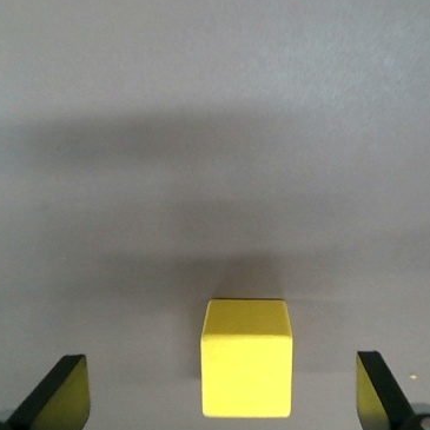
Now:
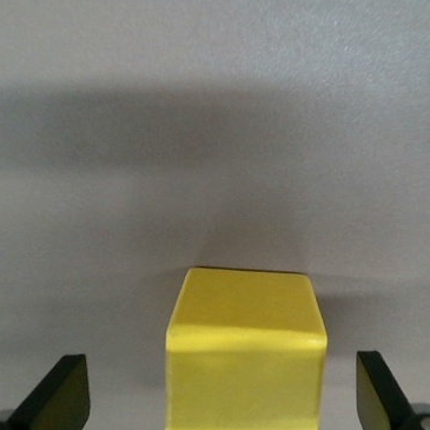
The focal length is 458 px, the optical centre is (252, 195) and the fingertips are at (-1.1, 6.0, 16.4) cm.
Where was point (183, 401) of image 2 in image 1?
[212, 380]
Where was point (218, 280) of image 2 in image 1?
[228, 306]
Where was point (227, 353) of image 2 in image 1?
[236, 350]
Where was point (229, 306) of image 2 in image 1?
[235, 322]
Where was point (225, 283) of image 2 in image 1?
[232, 307]
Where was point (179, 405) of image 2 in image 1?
[210, 383]
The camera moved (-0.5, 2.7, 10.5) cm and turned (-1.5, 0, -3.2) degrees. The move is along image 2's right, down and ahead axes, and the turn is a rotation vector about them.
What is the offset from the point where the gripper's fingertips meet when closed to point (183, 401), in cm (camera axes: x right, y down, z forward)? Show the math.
Match in image 1: (212, 380)
Lens distortion: small
Without the rotation = (212, 380) rotated by (1.5, 0, 3.2) degrees = (203, 364)
Parallax in y = 364 - 401 = -37 px
Pixels from centre = 364 - 195 = 169 px
Depth = (focal length * move down - pixels from centre * move ahead) / parallax = (458 * 2.7 - 169 * 10.5) / (-37) = (1236.6 - 1774.5) / (-37) = -537.9 / (-37) = 14.5 cm
Right of the camera = (x - centre x) * depth / focal length = (183 - 252) * 14.5 / 458 = -2.2 cm
Down from the camera = (y - centre y) * depth / focal length = (401 - 195) * 14.5 / 458 = 6.5 cm
Offset = (right, down, depth) - fingertips = (-2.2, 6.5, 14.5) - (-1.1, 6.0, 16.4) = (-1.1, 0.5, -1.9) cm
Would the fingertips close on that exact spot? yes
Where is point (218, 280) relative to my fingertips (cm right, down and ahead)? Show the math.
Match in image 1: (228, 306)
Lens distortion: small
Without the rotation = (228, 306) rotated by (1.5, 0, 3.2) degrees = (222, 292)
Parallax in y = 292 - 280 = 12 px
Pixels from centre = 292 - 195 = 97 px
Depth = (focal length * move down - pixels from centre * move ahead) / parallax = (458 * 2.7 - 97 * 10.5) / 12 = (1236.6 - 1018.5) / 12 = 218.1 / 12 = 18.2 cm
Right of the camera = (x - centre x) * depth / focal length = (218 - 252) * 18.2 / 458 = -1.4 cm
Down from the camera = (y - centre y) * depth / focal length = (280 - 195) * 18.2 / 458 = 3.4 cm
Offset = (right, down, depth) - fingertips = (-1.4, 3.4, 18.2) - (-1.1, 6.0, 16.4) = (-0.3, -2.6, 1.8) cm
Would the fingertips close on that exact spot? no
